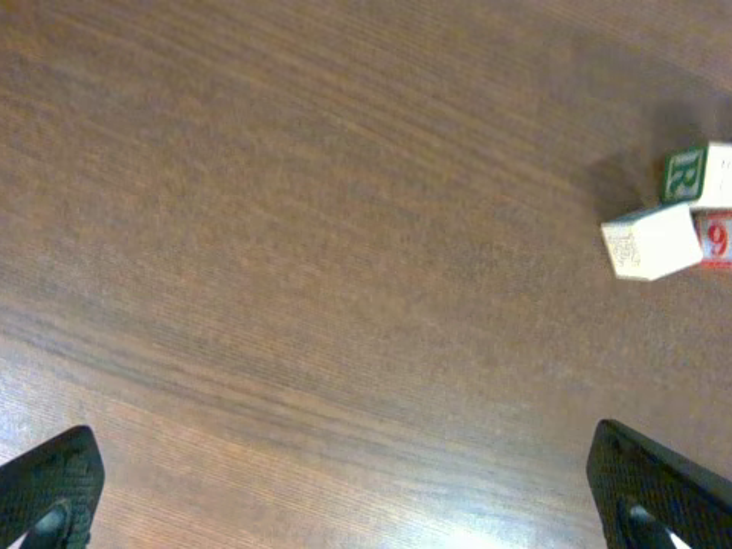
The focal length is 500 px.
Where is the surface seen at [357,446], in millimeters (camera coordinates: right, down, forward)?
(-5, 95, 273)

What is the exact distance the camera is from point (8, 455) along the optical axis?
0.834 feet

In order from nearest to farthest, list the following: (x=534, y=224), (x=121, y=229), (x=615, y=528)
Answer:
1. (x=615, y=528)
2. (x=121, y=229)
3. (x=534, y=224)

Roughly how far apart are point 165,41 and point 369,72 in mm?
109

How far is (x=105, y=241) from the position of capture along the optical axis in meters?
0.256

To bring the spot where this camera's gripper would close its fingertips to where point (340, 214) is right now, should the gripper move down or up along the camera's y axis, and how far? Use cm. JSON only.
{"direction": "up", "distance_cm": 6.7}

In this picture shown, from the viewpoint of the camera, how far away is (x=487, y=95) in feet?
0.900

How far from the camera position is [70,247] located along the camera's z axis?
0.254 metres

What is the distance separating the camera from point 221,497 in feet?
0.875

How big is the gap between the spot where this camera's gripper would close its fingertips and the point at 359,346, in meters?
0.177

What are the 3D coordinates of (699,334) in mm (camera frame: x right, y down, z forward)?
(193, 35, 292)

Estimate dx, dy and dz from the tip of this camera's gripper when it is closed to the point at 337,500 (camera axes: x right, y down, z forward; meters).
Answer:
(-0.011, 0.092, 0.178)

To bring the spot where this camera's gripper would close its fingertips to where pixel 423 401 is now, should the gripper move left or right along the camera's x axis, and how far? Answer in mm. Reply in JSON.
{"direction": "right", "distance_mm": 36}

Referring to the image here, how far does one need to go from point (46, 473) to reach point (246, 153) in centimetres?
21.0

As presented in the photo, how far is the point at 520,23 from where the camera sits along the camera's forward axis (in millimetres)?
275

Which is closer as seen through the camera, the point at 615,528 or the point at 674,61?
the point at 615,528

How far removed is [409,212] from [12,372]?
22.8 cm

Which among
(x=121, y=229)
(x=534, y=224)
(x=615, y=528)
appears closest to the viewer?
(x=615, y=528)

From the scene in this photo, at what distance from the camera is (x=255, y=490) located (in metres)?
0.268

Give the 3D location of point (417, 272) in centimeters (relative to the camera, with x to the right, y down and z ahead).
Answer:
(2.8, -0.1, 27.4)

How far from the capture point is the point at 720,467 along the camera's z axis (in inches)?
11.65

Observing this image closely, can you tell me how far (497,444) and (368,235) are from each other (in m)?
0.139

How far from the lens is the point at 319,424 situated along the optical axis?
0.889 ft

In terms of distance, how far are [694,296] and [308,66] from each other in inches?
10.02

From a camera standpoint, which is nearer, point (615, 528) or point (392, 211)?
point (615, 528)

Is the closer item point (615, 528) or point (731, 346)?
point (615, 528)

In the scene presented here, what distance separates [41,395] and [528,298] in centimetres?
26.9
